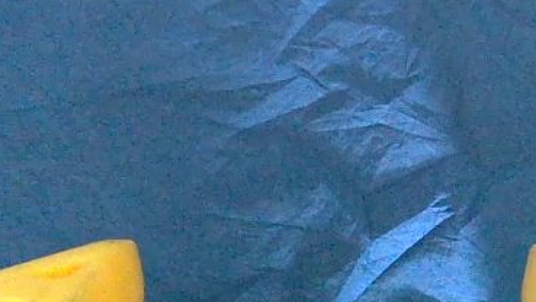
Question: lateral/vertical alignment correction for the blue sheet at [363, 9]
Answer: For the TCP to aim directly at the blue sheet, the required in-plane correction is 0.6 cm to the right and 2.6 cm up.

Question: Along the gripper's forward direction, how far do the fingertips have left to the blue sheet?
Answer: The axial distance from the jaws to the blue sheet is 5.2 cm.

